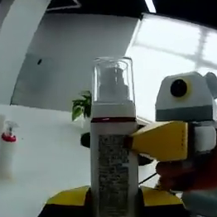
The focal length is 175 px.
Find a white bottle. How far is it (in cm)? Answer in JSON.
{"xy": [113, 170], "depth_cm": 9.6}
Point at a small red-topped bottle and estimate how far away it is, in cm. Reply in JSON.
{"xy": [7, 147], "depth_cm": 40.6}
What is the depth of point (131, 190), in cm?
9.4
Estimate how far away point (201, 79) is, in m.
0.191
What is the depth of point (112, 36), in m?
2.957
